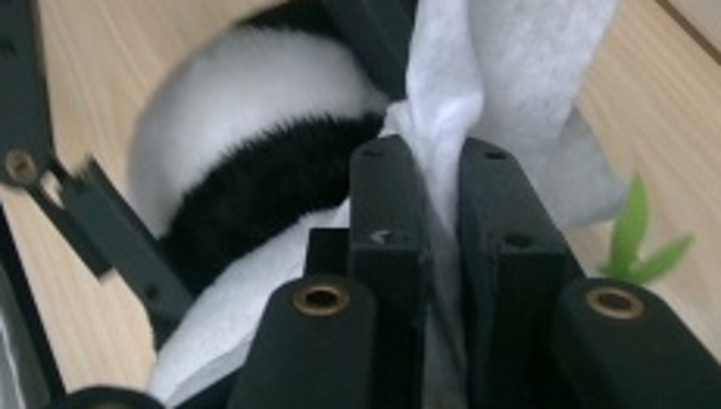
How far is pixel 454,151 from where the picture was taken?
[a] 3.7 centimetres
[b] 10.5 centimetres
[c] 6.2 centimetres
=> [b]
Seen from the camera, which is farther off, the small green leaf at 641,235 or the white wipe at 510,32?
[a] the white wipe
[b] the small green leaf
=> [b]
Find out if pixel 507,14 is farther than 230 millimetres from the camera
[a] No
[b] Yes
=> [a]
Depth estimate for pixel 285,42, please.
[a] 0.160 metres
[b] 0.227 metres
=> [a]
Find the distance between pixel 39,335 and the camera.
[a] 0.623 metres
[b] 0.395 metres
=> [b]
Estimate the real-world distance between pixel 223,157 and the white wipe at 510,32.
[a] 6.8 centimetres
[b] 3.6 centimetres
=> [a]
